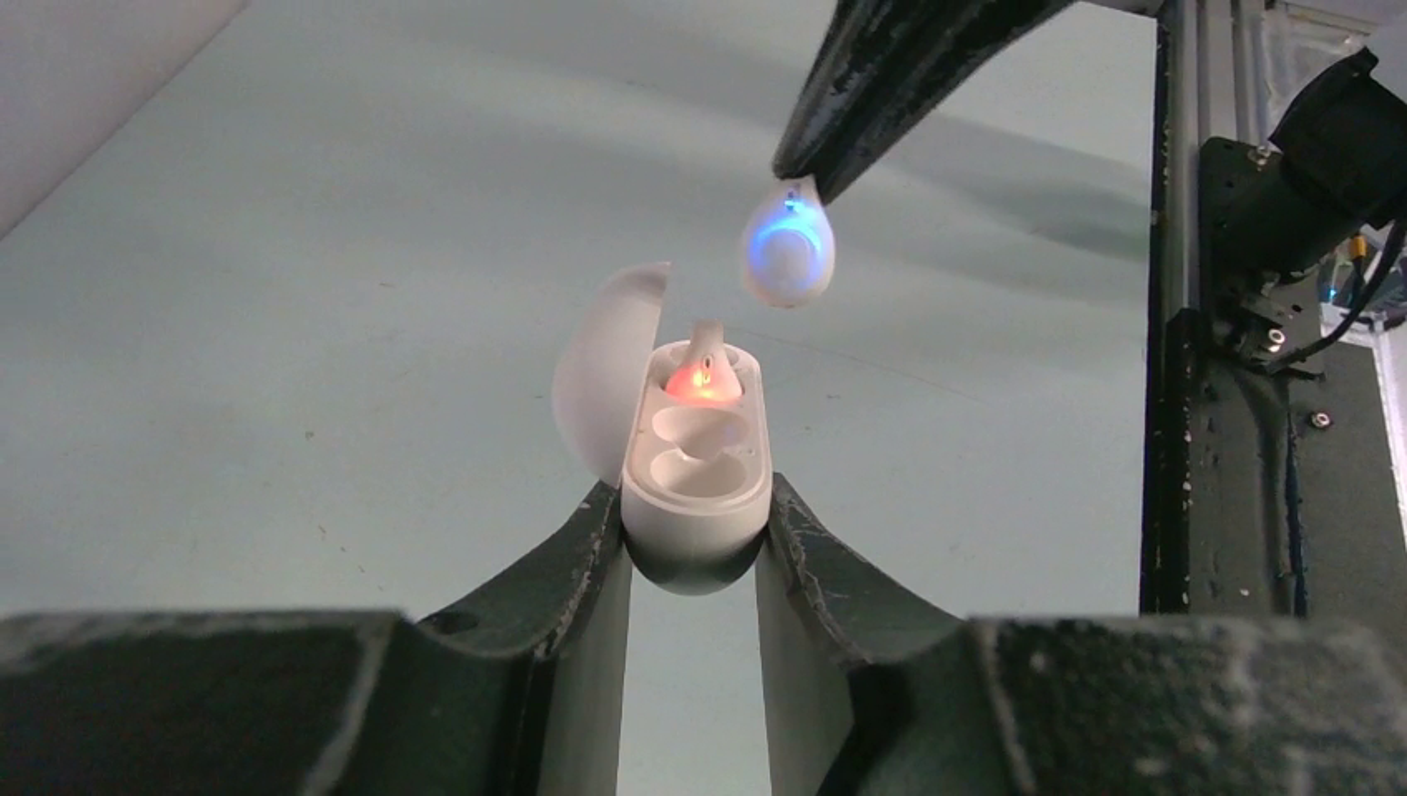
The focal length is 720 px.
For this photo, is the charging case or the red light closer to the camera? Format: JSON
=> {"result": "charging case"}
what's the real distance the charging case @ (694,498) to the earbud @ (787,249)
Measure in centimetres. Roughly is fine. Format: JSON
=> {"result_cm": 4}
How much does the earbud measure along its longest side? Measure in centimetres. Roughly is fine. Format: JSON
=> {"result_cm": 2}
